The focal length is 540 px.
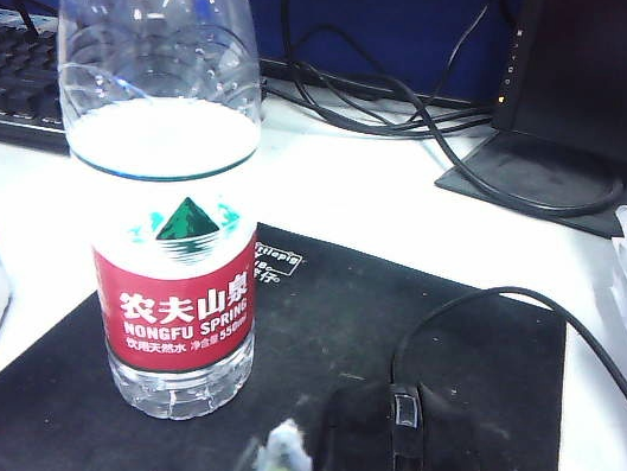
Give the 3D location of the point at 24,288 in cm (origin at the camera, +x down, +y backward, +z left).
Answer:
(3.0, -30.5, 16.3)

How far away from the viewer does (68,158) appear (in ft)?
1.401

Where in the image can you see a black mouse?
(404, 456)

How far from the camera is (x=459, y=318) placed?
307mm

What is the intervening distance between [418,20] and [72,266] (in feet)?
1.313

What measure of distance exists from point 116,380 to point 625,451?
0.763 ft

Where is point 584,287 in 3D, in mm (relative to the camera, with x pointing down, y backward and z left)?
(33, -341, -171)

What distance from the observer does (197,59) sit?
15.9 cm

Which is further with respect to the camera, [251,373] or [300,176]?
[300,176]

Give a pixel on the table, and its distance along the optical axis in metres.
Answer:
(404,188), 0.428 metres

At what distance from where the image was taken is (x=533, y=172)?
442 millimetres

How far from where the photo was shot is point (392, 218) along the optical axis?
39.0 centimetres

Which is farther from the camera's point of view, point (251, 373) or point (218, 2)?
point (251, 373)

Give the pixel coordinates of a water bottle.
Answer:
[168, 193]

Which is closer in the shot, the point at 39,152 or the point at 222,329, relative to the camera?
the point at 222,329

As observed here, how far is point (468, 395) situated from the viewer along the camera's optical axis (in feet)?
0.857

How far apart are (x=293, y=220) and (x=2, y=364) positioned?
194 millimetres

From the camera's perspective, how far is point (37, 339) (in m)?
0.275

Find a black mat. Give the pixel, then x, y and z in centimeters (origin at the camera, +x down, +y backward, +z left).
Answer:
(321, 349), at (5.9, -28.0, -0.4)

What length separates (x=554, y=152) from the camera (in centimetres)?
46.4

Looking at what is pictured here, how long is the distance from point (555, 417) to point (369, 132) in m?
0.296
